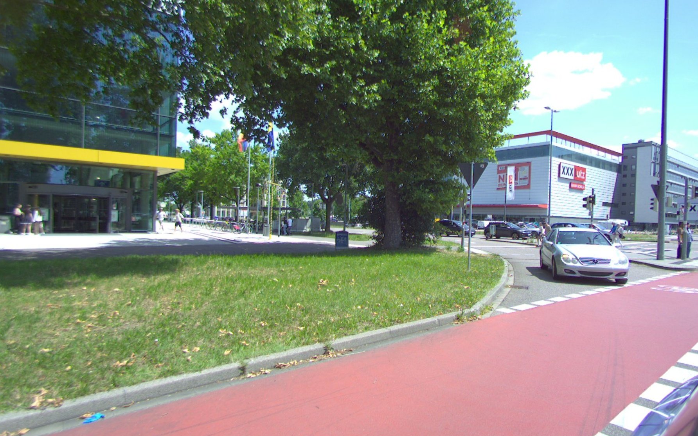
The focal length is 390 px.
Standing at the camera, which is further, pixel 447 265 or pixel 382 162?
pixel 382 162

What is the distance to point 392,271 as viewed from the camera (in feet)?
29.7

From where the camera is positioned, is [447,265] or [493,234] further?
[493,234]

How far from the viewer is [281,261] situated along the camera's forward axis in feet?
34.9

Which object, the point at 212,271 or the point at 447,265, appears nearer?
the point at 212,271

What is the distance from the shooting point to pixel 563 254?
403 inches

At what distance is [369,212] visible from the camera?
17.1m

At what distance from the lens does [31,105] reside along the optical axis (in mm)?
13544

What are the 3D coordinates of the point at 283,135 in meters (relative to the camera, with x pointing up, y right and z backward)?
(3.56, -2.95, -17.51)

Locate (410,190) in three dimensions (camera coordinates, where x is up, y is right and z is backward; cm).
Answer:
(108, 249, -1564)

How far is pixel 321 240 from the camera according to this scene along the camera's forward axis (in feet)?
91.6

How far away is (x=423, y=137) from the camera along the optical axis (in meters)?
15.5

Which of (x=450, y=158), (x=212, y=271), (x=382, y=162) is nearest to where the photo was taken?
(x=212, y=271)

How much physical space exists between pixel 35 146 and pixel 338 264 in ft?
73.9

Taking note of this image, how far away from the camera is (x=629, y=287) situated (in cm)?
911

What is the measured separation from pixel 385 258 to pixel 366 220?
605 cm

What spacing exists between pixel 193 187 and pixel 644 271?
204ft

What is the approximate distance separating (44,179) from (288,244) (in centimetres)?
1594

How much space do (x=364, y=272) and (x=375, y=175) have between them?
435 inches

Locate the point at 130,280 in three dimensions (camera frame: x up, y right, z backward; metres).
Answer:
(-1.09, -3.97, -7.10)

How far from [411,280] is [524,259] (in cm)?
1026

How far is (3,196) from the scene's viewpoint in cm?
2343

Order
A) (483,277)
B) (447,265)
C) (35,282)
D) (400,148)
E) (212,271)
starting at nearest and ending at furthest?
(35,282), (212,271), (483,277), (447,265), (400,148)
